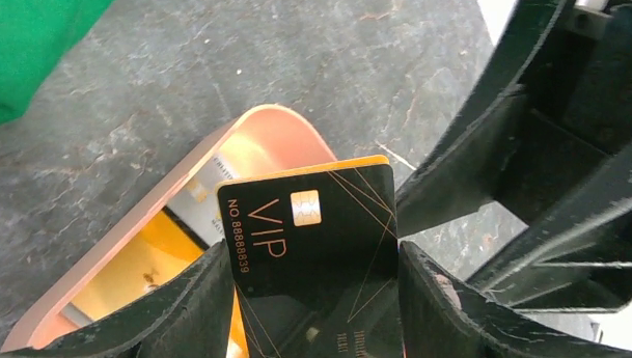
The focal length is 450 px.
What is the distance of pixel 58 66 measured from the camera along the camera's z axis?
0.669ft

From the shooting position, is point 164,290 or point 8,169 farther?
point 8,169

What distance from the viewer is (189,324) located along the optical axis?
8.9cm

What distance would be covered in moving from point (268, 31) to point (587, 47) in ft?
0.66

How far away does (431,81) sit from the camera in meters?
0.48

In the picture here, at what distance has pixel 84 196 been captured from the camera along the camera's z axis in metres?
0.20

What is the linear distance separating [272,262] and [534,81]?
5.20 inches

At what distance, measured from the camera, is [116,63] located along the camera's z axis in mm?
224

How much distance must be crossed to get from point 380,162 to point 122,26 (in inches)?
6.66

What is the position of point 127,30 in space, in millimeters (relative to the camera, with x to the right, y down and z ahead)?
(-97, -76, 234)

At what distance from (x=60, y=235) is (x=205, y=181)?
0.241 ft

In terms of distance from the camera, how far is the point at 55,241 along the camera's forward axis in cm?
18.4

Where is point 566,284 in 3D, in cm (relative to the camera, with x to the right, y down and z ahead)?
(9.9, 4.2, 17.4)

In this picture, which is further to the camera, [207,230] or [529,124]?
[207,230]

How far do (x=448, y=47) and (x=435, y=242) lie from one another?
262 mm

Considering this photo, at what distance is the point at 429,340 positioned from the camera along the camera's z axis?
0.10 metres

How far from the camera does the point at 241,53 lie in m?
0.29

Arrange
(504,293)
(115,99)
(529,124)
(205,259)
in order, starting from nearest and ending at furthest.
(205,259)
(504,293)
(529,124)
(115,99)

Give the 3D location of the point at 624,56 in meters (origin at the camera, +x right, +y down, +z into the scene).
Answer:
(0.114, -0.045, 0.165)

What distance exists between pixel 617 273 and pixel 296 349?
0.13m

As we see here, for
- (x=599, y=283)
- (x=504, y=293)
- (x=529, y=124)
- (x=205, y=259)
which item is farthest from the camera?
(x=529, y=124)

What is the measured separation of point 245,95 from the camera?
0.28m
